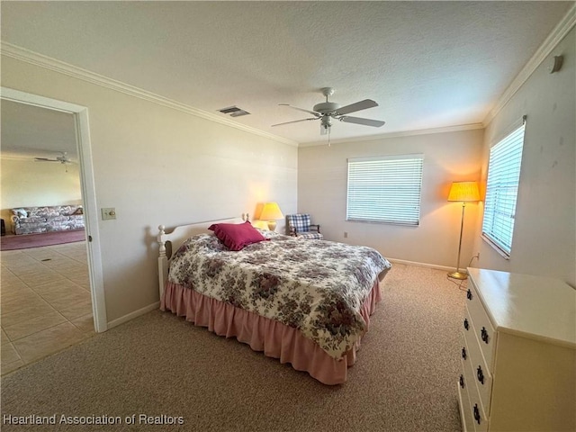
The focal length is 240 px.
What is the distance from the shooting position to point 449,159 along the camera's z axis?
3.97 meters

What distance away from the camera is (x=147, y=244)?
9.24 feet

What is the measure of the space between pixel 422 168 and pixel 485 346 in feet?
12.2

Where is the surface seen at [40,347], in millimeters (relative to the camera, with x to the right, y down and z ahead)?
(-2263, 1203, 2195)

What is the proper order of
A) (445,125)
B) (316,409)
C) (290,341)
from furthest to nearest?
(445,125) > (290,341) > (316,409)

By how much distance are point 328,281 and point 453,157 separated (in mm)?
3403

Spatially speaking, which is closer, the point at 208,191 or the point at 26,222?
the point at 208,191

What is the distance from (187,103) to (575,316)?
3588mm

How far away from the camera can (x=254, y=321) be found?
2.15m

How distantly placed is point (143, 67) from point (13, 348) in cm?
278

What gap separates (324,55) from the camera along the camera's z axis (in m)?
1.89

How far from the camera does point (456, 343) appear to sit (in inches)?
88.0

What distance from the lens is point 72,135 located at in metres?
4.55

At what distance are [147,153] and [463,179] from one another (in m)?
4.59

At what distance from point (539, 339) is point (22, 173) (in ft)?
37.6

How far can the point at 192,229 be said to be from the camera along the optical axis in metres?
3.21

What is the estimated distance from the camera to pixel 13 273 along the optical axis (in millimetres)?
4016

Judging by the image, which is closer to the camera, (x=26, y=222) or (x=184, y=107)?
(x=184, y=107)

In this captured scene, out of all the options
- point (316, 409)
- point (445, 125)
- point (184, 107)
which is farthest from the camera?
point (445, 125)

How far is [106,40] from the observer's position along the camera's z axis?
1745mm

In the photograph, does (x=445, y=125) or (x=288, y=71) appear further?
(x=445, y=125)

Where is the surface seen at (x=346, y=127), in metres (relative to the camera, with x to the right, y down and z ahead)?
(0.96, -1.45, 3.93)

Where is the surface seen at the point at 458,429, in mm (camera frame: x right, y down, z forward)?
(1023, 1282, 1442)
